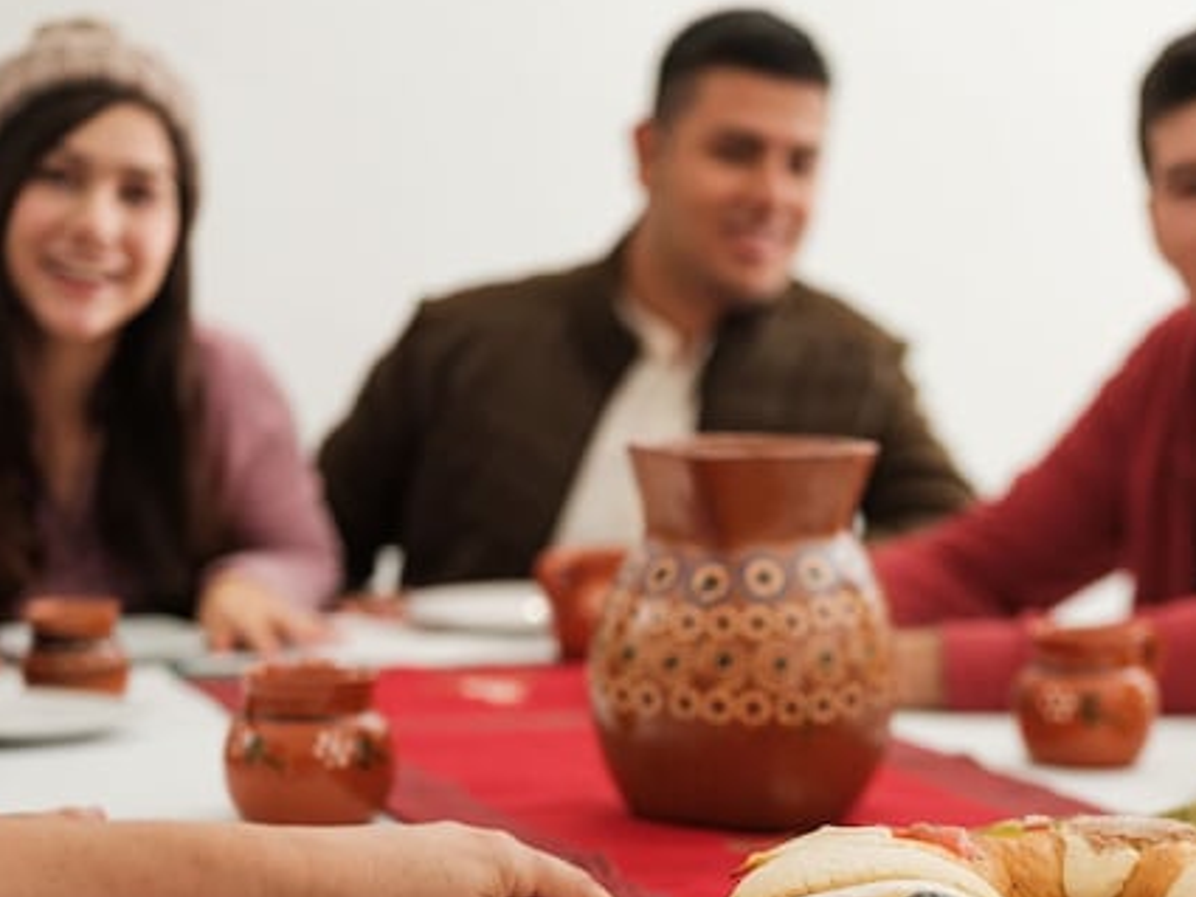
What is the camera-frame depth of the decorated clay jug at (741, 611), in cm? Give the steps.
Edge pixels: (738, 437), (738, 831)
Actual size across the view ≈ 24.6 cm
Size in the image = 831 - 437 = 394 px
Focal length ≈ 2680 px
Distance = focal length · actual size / size in the image = 2680 · 24.6 / 394 = 167.3 cm
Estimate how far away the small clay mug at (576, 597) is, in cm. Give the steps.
Edge pixels: (608, 546), (563, 660)
Actual size across the view ≈ 11.6 cm
Size in the image = √((608 - 563)² + (660 - 546)²) = 123 px
Distance = focal length · actual size / size in the image = 2680 · 11.6 / 123 = 252.7 cm
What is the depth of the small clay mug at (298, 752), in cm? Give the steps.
Edge pixels: (222, 753), (394, 753)
Actual size across the view ≈ 10.7 cm
Size in the image = 394 - 222 = 172 px
Distance = focal length · actual size / size in the image = 2680 · 10.7 / 172 = 166.7 cm
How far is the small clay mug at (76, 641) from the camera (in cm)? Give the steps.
Edge pixels: (21, 663), (130, 664)
Actual size across the view ≈ 9.0 cm
Size in the image = √((130 - 21)² + (664 - 663)²) = 109 px
Distance = focal length · actual size / size in the image = 2680 · 9.0 / 109 = 221.3 cm
